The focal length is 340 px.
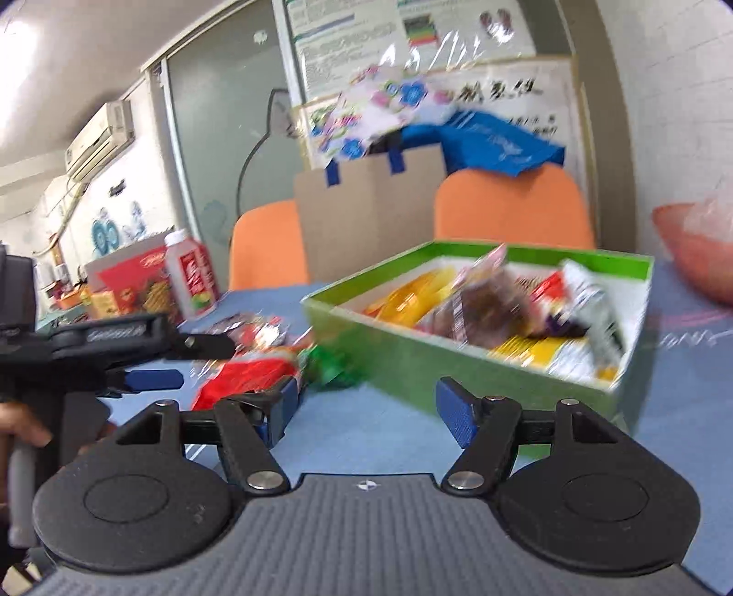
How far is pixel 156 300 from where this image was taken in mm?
497

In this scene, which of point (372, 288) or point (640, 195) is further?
point (640, 195)

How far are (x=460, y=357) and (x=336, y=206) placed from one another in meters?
0.76

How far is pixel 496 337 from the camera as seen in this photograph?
203mm

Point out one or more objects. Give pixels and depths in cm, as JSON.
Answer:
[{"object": "blue-clothed table", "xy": [376, 435], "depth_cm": 22.5}, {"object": "box", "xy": [458, 361], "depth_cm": 18.4}]

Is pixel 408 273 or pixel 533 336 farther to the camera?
pixel 408 273

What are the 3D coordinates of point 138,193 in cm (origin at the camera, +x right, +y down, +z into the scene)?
(-128.5, -58.5, 150.9)

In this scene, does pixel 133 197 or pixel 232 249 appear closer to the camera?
pixel 232 249

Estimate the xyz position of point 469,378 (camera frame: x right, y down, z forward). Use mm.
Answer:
(55, 44, 183)

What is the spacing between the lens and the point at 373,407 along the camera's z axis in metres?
0.25

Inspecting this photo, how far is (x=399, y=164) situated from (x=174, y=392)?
70.8cm

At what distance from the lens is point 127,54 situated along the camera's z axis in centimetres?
93.6

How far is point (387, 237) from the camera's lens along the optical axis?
33.62 inches

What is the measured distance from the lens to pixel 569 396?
135 millimetres

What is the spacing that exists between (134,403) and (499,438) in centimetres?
39.4

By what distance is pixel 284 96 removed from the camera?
3.463ft

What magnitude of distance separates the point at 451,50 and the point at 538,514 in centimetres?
110.4

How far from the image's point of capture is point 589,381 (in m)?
0.13
